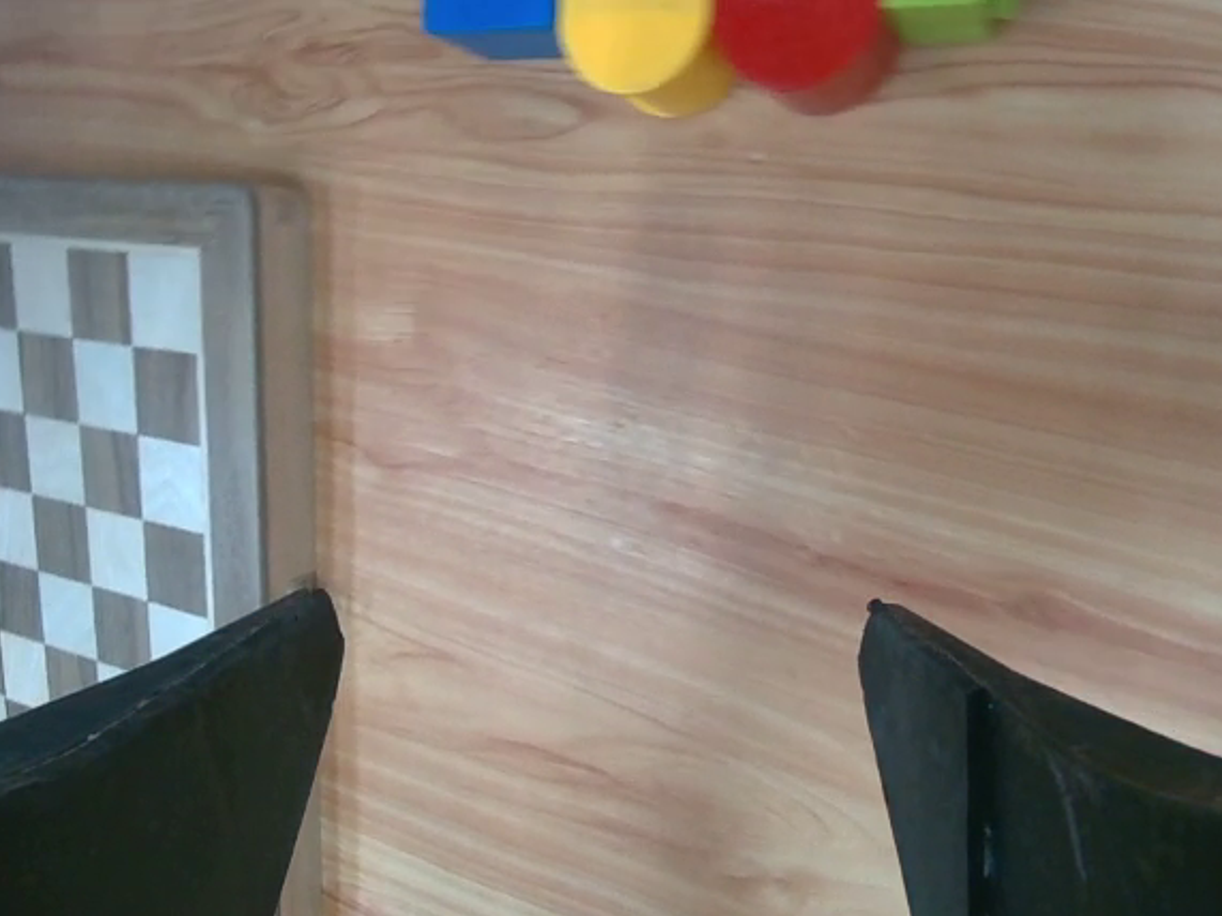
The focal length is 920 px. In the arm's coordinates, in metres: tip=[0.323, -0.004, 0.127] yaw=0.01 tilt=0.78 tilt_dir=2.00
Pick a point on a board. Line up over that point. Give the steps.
Board: at (78, 369)
Spot straight below the gripper: (775, 498)
Error right in the image ~ -0.247 m
Error up in the image ~ 0.035 m
Image right, in the arm's axes = (cos(yaw), sin(yaw)) = (cos(0.01), sin(0.01)) = (1.000, 0.010)
Image up, in the arm's axes = (-sin(yaw), cos(yaw)) = (-0.010, 1.000)
Move = error right * image right + error up * image up = -0.247 * (1.000, 0.010) + 0.035 * (-0.010, 1.000) = (-0.247, 0.033) m
Goal = tip + move = (0.323, -0.004) + (-0.247, 0.033) = (0.076, 0.029) m
Length of the move = sqrt((-0.247)**2 + 0.033**2) = 0.249 m
Lined up before moving (within 0.02 m)? 0.249 >= 0.02, so no
